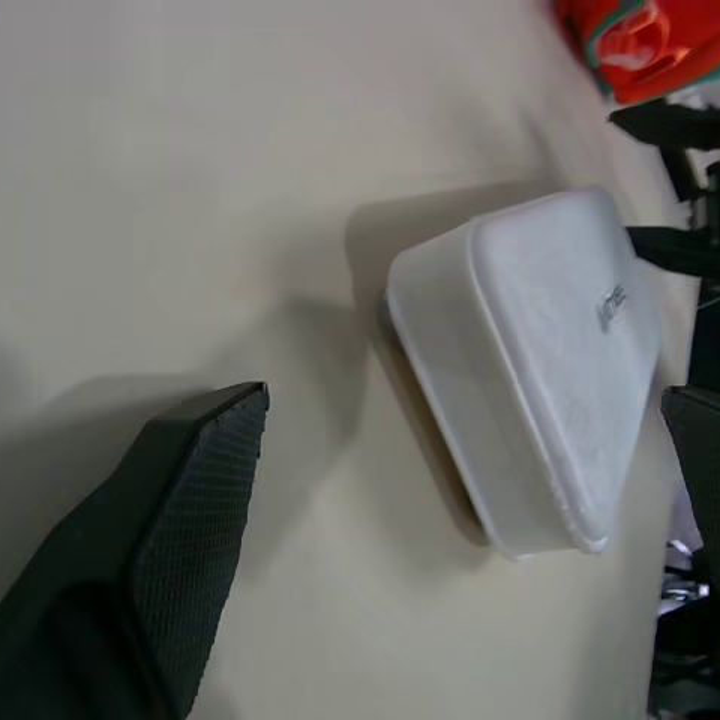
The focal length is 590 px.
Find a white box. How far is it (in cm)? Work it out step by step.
Position in the image: (522, 311)
Opposite edges: (482, 217), (614, 512)
Size in the image = √((614 − 482)² + (512 − 217)²) = 323 px
Physical size ≈ 7.8 cm
Distance = focal length × physical size / size in the image = 590 × 7.8 / 323 = 14.2 cm
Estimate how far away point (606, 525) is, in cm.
13.8
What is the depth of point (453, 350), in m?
0.13
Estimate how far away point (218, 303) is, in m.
0.11
